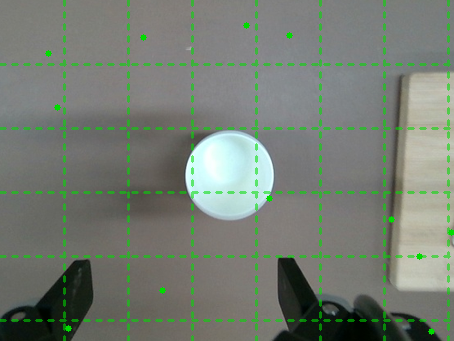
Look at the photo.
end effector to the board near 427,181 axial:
0.170m
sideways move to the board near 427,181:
right 0.250m
